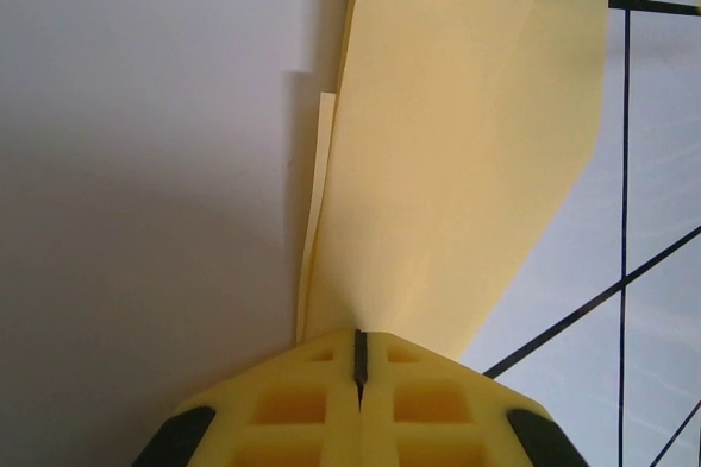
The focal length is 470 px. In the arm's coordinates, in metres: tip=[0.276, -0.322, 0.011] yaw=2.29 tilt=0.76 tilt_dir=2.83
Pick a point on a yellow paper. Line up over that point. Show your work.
Yellow paper: at (468, 111)
Going straight down, the gripper lands at: (349, 349)
Error right in the image ≈ 0.033 m
Error up in the image ≈ 0.050 m
Image right, in the arm's axes = (cos(yaw), sin(yaw)) = (cos(2.29), sin(2.29)) = (-0.659, 0.752)
Image up, in the arm's axes = (-sin(yaw), cos(yaw)) = (-0.752, -0.659)
Move = error right * image right + error up * image up = 0.033 * (-0.659, 0.752) + 0.050 * (-0.752, -0.659) = (-0.059, -0.008) m
Target = tip + move = (0.276, -0.322) + (-0.059, -0.008) = (0.217, -0.330) m
Distance to move = sqrt((-0.059)^2 + (-0.008)^2) = 0.060 m
Lined up already (within 0.02 m)? 0.060 >= 0.02, so no
